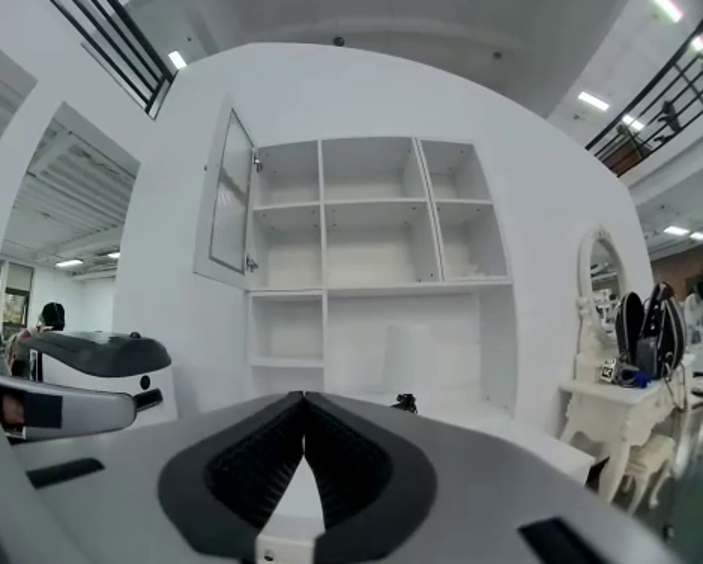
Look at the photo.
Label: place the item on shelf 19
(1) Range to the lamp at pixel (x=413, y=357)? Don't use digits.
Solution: twenty-three inches
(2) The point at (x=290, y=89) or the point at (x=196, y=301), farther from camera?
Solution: the point at (x=290, y=89)
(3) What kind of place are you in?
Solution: You are indoors, in a bright, white-walled room with a high ceiling and an upper level with railings.
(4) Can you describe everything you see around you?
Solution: A white shelving unit with mostly empty compartments and one open glass-panelled door stands against a white wall, with a gripper's dark jaws in front of it. To the right is an ornate white dressing table with a mirror, a stool and some dark bags on it. Upper railings and bright ceiling lights are visible at the sides, and another grey and white device is on the left.
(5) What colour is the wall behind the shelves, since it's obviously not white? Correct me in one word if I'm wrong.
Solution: White
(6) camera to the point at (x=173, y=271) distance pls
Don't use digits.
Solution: forty-one inches
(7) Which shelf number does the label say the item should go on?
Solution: Shelf 19
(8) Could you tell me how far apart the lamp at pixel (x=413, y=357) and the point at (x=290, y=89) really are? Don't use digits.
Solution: seventy-two inches
